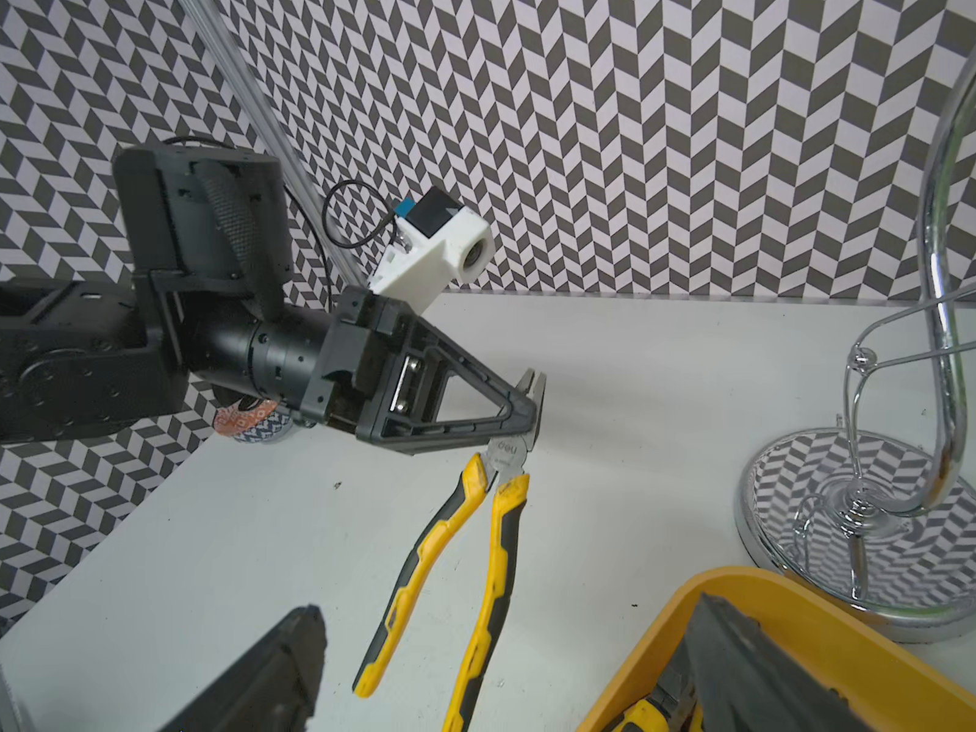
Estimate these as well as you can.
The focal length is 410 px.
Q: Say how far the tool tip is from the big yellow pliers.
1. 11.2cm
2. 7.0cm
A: 1. 11.2cm
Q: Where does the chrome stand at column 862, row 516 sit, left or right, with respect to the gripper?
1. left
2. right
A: 2. right
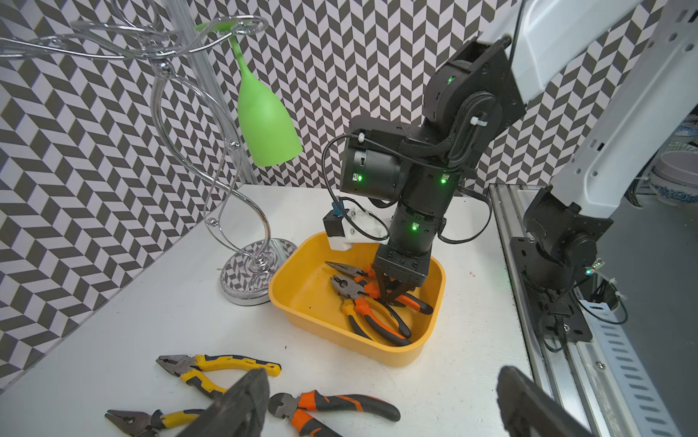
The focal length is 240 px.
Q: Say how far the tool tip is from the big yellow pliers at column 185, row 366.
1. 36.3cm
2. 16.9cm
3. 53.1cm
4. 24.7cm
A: 1. 36.3cm
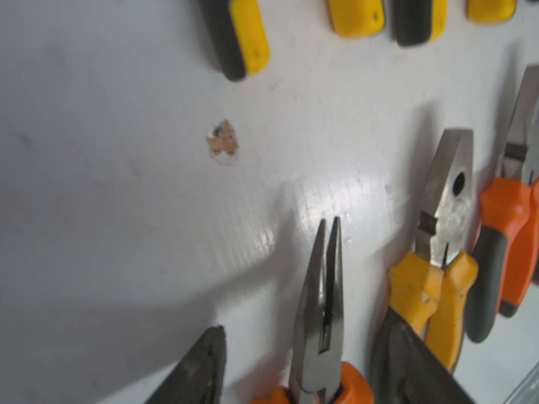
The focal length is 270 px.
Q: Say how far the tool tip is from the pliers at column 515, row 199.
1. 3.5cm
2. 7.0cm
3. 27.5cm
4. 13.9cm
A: 4. 13.9cm
